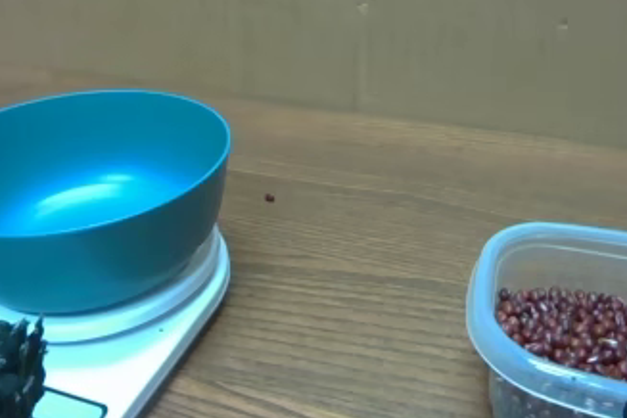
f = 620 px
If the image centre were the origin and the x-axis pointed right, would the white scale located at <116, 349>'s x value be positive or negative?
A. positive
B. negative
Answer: B
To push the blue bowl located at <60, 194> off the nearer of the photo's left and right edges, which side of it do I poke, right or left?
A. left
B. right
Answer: B
